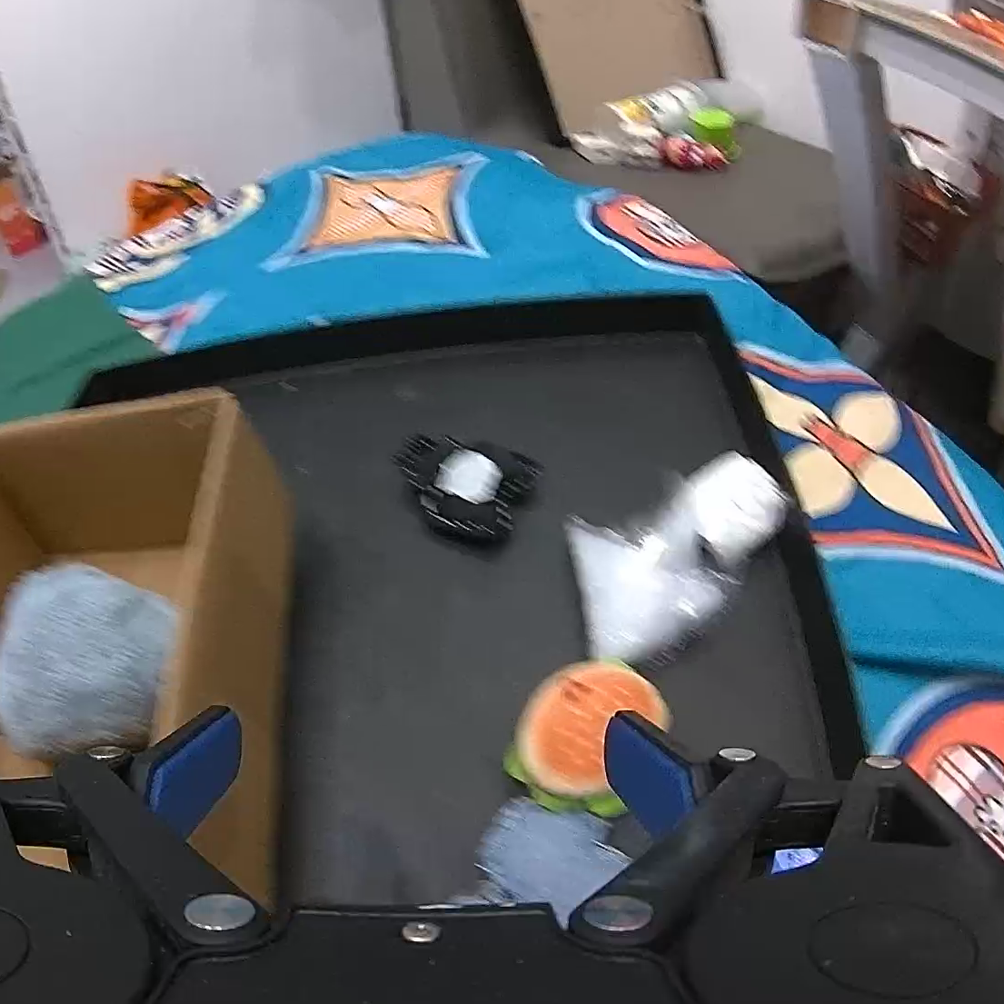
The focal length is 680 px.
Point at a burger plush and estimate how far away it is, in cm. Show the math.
Location: (584, 728)
Edges: (545, 804), (626, 665)
Size in pixels = sqrt((626 - 545)^2 + (804 - 665)^2) = 161 px
Actual size ≈ 6.0 cm
Depth = focal length * actual size / size in pixels = 680 * 6.0 / 161 = 25.3 cm
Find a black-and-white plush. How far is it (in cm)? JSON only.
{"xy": [466, 492], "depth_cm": 31.5}
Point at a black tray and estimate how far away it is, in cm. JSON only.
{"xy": [402, 610], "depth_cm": 30.7}
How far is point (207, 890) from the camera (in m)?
0.06
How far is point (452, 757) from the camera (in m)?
0.27
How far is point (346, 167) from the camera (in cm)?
61.0
